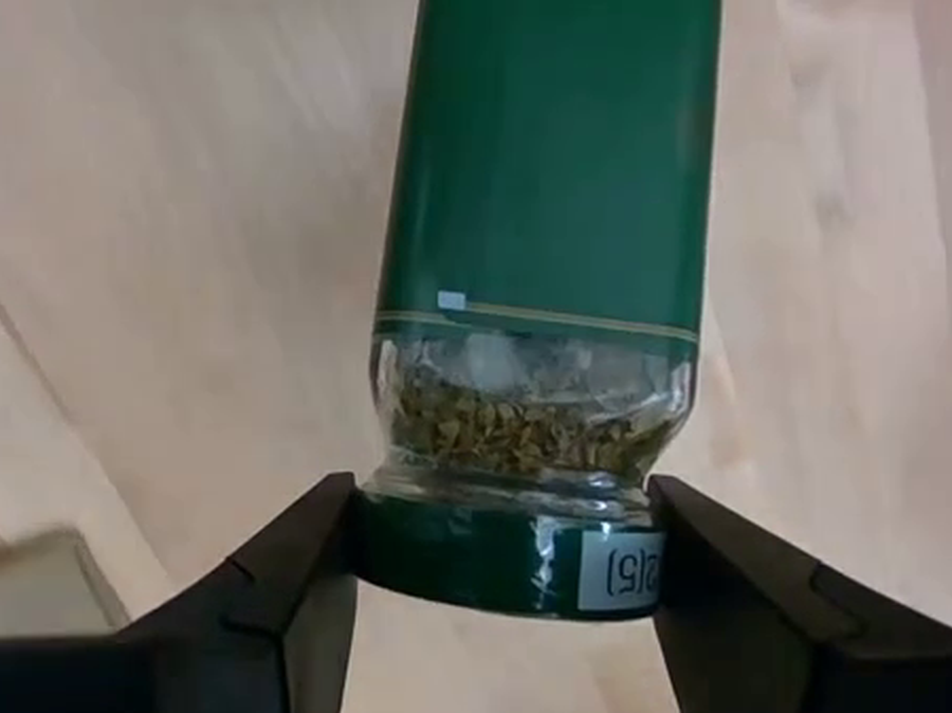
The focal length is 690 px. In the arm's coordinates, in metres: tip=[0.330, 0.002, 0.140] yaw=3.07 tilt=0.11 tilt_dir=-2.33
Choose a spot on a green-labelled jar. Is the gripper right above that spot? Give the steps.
Green-labelled jar: pixel (544, 212)
Going straight down, the gripper lands at: (508, 501)
Error right in the image ≈ 0.002 m
Error up in the image ≈ 0.045 m
Image right, in the arm's axes = (cos(yaw), sin(yaw)) = (cos(3.07), sin(3.07)) = (-0.997, 0.072)
Image up, in the arm's axes = (-sin(yaw), cos(yaw)) = (-0.072, -0.997)
Move = error right × image right + error up × image up = 0.002 × (-0.997, 0.072) + 0.045 × (-0.072, -0.997) = (-0.005, -0.045) m
Target = tip + move = (0.330, 0.002) + (-0.005, -0.045) = (0.325, -0.043) m
Length of the move = √((-0.005)² + (-0.045)²) = 0.045 m
Lined up (within 0.02 m)? 0.045 ≥ 0.02, so no
